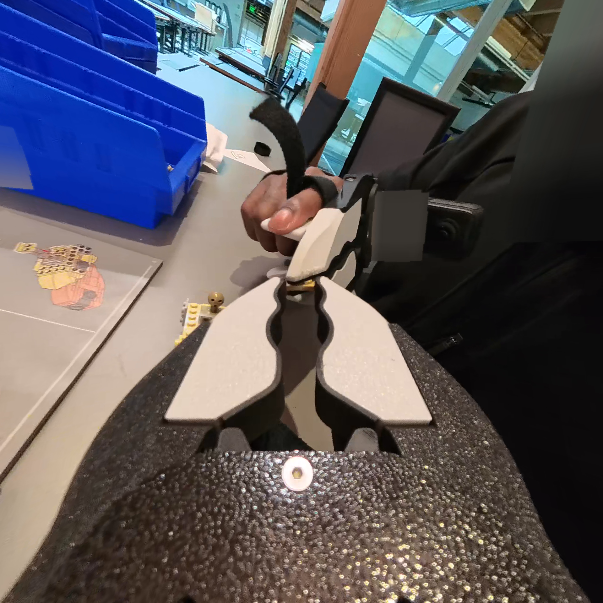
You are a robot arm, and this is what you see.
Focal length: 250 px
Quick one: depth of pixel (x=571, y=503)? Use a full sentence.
Measured from the camera, pixel (x=571, y=503) is 6.5 in away.

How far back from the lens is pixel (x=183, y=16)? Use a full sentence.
Pixel (x=183, y=16) has a depth from the camera of 173.1 in.

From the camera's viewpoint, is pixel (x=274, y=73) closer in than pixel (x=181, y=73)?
Nope.

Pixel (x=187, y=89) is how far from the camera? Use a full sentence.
The camera sees pixel (x=187, y=89) at a depth of 44.6 in.

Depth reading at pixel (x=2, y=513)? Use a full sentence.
In this image, the depth of pixel (x=2, y=513) is roughly 4.3 in.

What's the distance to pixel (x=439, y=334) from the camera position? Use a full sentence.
The range from the camera to pixel (x=439, y=334) is 10.3 in.

